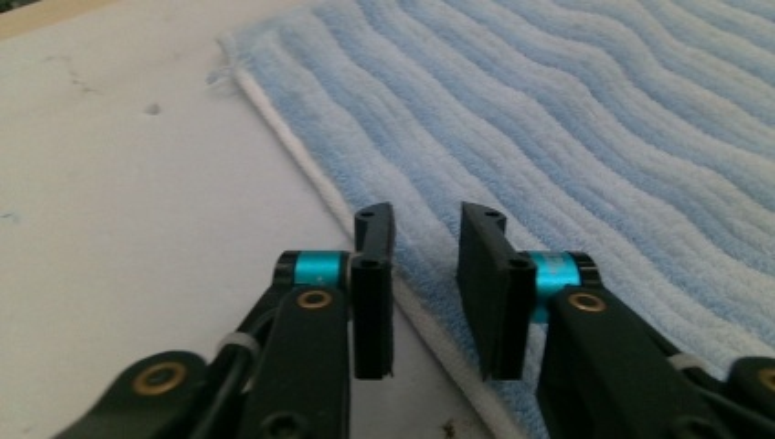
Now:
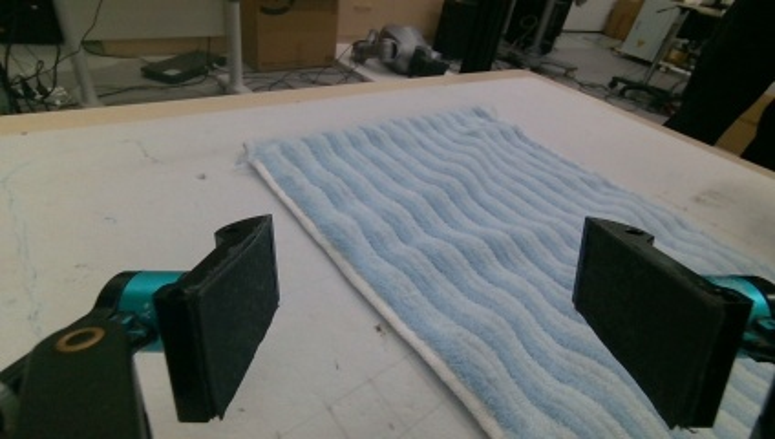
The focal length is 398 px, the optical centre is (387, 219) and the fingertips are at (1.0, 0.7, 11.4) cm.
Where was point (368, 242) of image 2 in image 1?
[445, 229]
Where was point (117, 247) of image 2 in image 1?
[17, 273]
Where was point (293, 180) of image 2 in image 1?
[302, 99]
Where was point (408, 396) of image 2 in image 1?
out of view
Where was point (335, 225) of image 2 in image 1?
[378, 195]
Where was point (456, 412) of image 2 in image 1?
out of view
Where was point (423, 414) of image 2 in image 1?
out of view
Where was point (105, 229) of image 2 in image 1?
[3, 238]
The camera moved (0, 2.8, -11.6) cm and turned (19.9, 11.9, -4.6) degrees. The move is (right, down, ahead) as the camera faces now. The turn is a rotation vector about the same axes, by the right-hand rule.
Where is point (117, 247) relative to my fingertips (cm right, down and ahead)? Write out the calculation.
Match in image 1: (17, 273)
Lens distortion: small
With the camera's turn undone = (17, 273) rotated by (-19.9, -11.9, 4.6) degrees = (-257, 419)
Disparity in x = -257 - 117 = -374 px
Pixels from centre = -257 - 387 = -644 px
Depth = (focal length × move right - pixels from centre × move ahead) / disparity = (398 × 0 - (-644) × (-11.6)) / (-374) = (0 - 7470.4) / (-374) = -7470.4 / (-374) = 20.0 cm
Right of the camera = (x - centre x) × depth / focal length = (117 - 387) × 20.0 / 398 = -13.6 cm
Down from the camera = (y - centre y) × depth / focal length = (247 - 219) × 20.0 / 398 = 1.4 cm
From the fingertips = (right, down, depth) - fingertips = (-13.6, 1.4, 20.0) - (1.0, 0.7, 11.4) = (-14.6, 0.7, 8.6) cm
Would the fingertips close on that exact spot? no
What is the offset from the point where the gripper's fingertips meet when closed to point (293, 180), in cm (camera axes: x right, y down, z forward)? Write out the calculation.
Match in image 1: (302, 99)
Lens distortion: small
With the camera's turn undone = (302, 99) rotated by (-19.9, -11.9, 4.6) degrees = (221, 228)
Disparity in x = 221 - 293 = -72 px
Pixels from centre = 221 - 387 = -166 px
Depth = (focal length × move right - pixels from centre × move ahead) / disparity = (398 × 0 - (-166) × (-11.6)) / (-72) = (0 - 1925.6) / (-72) = -1925.6 / (-72) = 26.7 cm
Right of the camera = (x - centre x) × depth / focal length = (293 - 387) × 26.7 / 398 = -6.3 cm
Down from the camera = (y - centre y) × depth / focal length = (180 - 219) × 26.7 / 398 = -2.6 cm
From the fingertips = (right, down, depth) - fingertips = (-6.3, -2.6, 26.7) - (1.0, 0.7, 11.4) = (-7.3, -3.3, 15.3) cm
Would the fingertips close on that exact spot? no
